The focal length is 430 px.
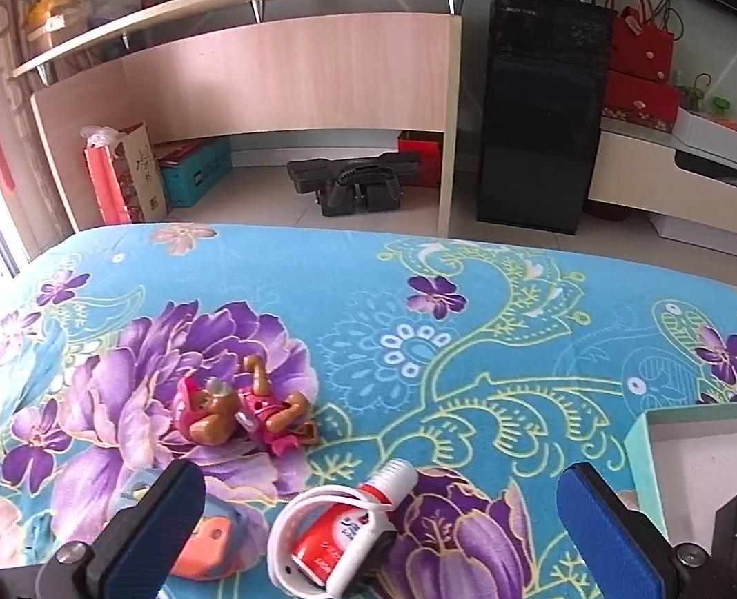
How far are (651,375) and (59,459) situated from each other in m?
0.406

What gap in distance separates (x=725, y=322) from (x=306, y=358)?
354mm

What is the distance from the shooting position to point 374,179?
1.102 metres

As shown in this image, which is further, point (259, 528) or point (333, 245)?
point (333, 245)

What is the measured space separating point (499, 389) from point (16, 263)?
1657 mm

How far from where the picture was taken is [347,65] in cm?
118.4

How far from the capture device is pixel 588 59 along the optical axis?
0.869 meters

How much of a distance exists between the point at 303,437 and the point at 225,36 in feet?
4.638

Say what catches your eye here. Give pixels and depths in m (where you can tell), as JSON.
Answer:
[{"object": "tray", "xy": [640, 453], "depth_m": 0.185}, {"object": "white band", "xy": [288, 543]}, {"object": "flowered cloth", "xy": [439, 350], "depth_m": 0.270}, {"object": "red-and-white tube", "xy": [353, 533]}, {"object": "orange-and-blue block", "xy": [208, 550], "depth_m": 0.158}]

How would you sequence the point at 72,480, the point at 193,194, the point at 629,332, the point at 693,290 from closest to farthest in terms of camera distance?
the point at 72,480 < the point at 629,332 < the point at 693,290 < the point at 193,194

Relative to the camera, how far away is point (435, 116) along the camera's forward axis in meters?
1.249

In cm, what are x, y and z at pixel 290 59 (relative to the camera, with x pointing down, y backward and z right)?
(-78.1, -119.5, -25.3)

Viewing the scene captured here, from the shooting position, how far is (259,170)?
163.3cm

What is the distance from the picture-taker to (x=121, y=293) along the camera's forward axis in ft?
1.117

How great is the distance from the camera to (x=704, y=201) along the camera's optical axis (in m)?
1.023

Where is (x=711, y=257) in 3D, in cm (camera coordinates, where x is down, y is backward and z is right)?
(-18.5, -113.8, 120.7)

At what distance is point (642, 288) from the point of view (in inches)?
12.19

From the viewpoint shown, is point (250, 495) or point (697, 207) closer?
point (250, 495)
